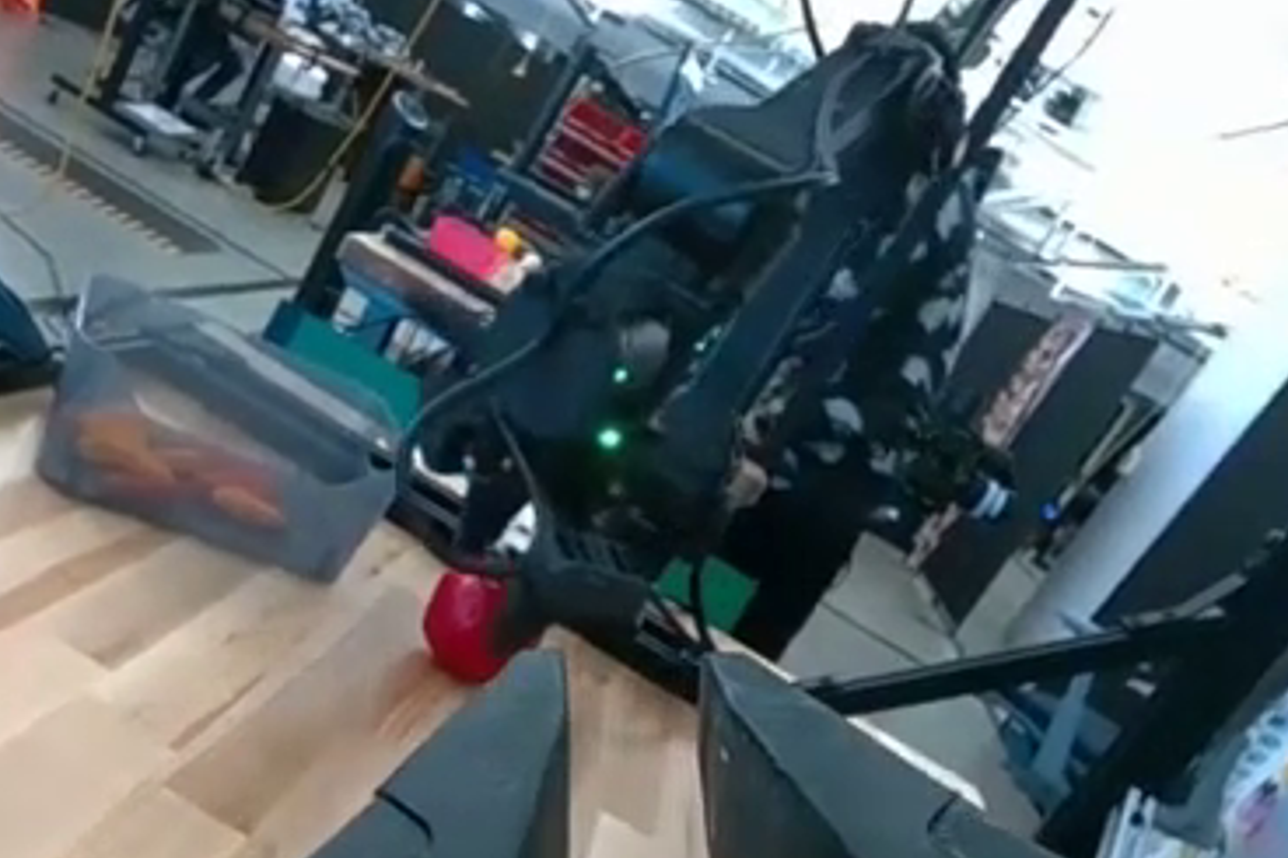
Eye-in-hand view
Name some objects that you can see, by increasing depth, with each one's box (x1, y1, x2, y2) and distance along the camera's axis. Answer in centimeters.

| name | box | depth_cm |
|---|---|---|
| orange object | [77, 413, 175, 487] | 58.6 |
| clear plastic bin | [38, 277, 399, 581] | 62.6 |

